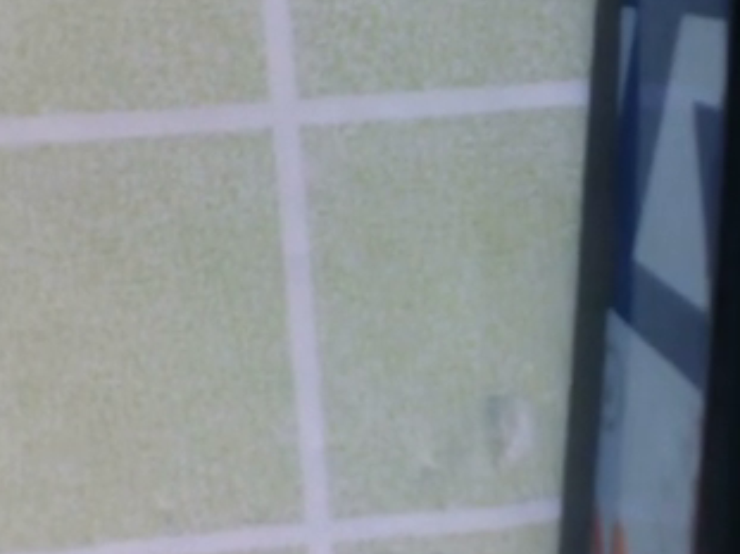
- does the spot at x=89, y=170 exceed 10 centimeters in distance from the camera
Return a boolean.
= True
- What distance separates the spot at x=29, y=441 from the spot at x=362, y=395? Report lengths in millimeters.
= 36
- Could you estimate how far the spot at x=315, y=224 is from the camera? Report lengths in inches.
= 6.1
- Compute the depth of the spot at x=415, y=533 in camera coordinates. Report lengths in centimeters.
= 16.5
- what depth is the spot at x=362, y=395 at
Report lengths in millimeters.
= 161
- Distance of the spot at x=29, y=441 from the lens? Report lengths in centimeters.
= 15.8
